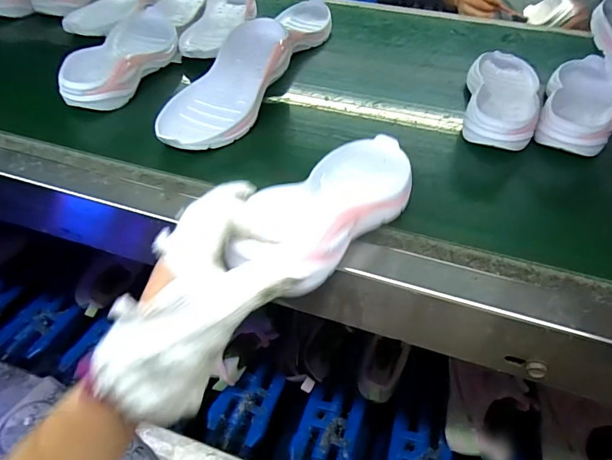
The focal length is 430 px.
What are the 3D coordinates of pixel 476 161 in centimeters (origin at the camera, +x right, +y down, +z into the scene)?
(19.6, -7.9, 49.2)

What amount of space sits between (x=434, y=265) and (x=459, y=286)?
0.029m

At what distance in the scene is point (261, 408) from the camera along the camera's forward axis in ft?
2.268

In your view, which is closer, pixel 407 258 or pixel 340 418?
pixel 407 258

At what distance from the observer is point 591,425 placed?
62.0 cm

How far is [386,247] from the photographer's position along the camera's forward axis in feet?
1.232

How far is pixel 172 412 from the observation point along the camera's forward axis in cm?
23.1

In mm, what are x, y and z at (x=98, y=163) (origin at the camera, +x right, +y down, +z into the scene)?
(-220, -71, 453)

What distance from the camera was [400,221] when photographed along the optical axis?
0.400 meters

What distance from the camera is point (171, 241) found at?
0.261 m

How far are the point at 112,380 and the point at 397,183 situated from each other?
0.287 metres

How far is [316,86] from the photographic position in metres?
0.631

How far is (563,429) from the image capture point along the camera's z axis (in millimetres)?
628

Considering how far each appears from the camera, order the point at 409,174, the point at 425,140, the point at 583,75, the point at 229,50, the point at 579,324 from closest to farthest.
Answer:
1. the point at 579,324
2. the point at 409,174
3. the point at 425,140
4. the point at 229,50
5. the point at 583,75

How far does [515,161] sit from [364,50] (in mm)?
347

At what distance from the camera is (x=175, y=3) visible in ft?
2.519

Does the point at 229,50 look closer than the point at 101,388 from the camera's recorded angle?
No

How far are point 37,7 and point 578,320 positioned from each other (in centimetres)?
90.5

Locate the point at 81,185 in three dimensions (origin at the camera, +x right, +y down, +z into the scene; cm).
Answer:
(-21.7, -4.3, 41.3)

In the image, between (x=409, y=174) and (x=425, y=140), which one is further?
(x=425, y=140)

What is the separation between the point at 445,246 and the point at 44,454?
0.323m

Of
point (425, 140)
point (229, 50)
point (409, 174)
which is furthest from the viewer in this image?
point (229, 50)

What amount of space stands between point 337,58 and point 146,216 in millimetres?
452
